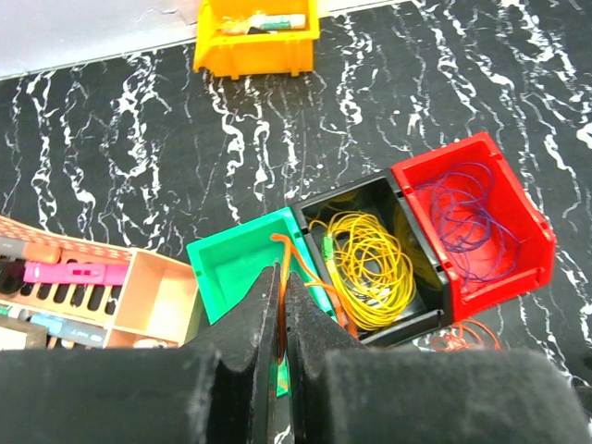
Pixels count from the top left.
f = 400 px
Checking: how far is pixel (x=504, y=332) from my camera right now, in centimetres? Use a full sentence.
In camera coordinates, pixel (x=504, y=332) has a depth of 46.0 centimetres.

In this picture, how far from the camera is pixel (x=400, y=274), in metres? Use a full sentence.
From where the picture was taken, pixel (x=400, y=274) is about 0.475 metres away.

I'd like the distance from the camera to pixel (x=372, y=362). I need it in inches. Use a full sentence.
The range from the camera to pixel (x=372, y=362) is 1.3 inches.

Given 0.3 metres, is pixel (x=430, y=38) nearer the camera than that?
No

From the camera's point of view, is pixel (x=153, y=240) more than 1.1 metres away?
No

